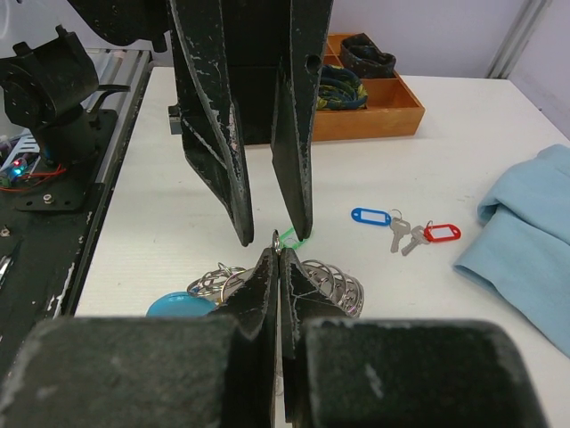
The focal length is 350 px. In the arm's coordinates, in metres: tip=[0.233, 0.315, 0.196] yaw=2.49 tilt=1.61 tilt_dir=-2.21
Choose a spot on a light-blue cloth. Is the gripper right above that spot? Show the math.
Light-blue cloth: at (519, 258)
Spot straight below the gripper: (258, 383)
Gap right in the image ≈ 0.262 m
Gap up in the image ≈ 0.115 m
Image right, in the arm's axes = (cos(yaw), sin(yaw)) = (cos(2.49), sin(2.49)) = (-0.795, 0.606)
Image up, in the arm's axes = (-sin(yaw), cos(yaw)) = (-0.606, -0.795)
Move = gap right × image right + gap up × image up = 0.262 × (-0.795, 0.606) + 0.115 × (-0.606, -0.795) = (-0.278, 0.067) m
Target = tip + move = (0.233, 0.315) + (-0.278, 0.067) = (-0.045, 0.382) m
Length of the move = √((-0.278)² + 0.067²) = 0.286 m
Lined up (within 0.02 m)? 0.286 ≥ 0.02, so no
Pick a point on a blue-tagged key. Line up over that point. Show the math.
Blue-tagged key: at (367, 216)
Spot straight below the gripper: (258, 383)
Gap right in the image ≈ 0.123 m
Gap up in the image ≈ 0.192 m
Image right, in the arm's axes = (cos(yaw), sin(yaw)) = (cos(2.49), sin(2.49)) = (-0.795, 0.606)
Image up, in the arm's axes = (-sin(yaw), cos(yaw)) = (-0.606, -0.795)
Move = gap right × image right + gap up × image up = 0.123 × (-0.795, 0.606) + 0.192 × (-0.606, -0.795) = (-0.214, -0.078) m
Target = tip + move = (0.233, 0.315) + (-0.214, -0.078) = (0.019, 0.237) m
Length of the move = √((-0.214)² + (-0.078)²) = 0.228 m
Lined up before the move (within 0.02 m)? 0.228 ≥ 0.02, so no
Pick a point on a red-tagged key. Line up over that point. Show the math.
Red-tagged key: at (440, 232)
Spot straight below the gripper: (258, 383)
Gap right in the image ≈ 0.209 m
Gap up in the image ≈ 0.172 m
Image right, in the arm's axes = (cos(yaw), sin(yaw)) = (cos(2.49), sin(2.49)) = (-0.795, 0.606)
Image up, in the arm's axes = (-sin(yaw), cos(yaw)) = (-0.606, -0.795)
Move = gap right × image right + gap up × image up = 0.209 × (-0.795, 0.606) + 0.172 × (-0.606, -0.795) = (-0.270, -0.010) m
Target = tip + move = (0.233, 0.315) + (-0.270, -0.010) = (-0.037, 0.305) m
Length of the move = √((-0.270)² + (-0.010)²) = 0.270 m
Lined up before the move (within 0.02 m)? 0.270 ≥ 0.02, so no
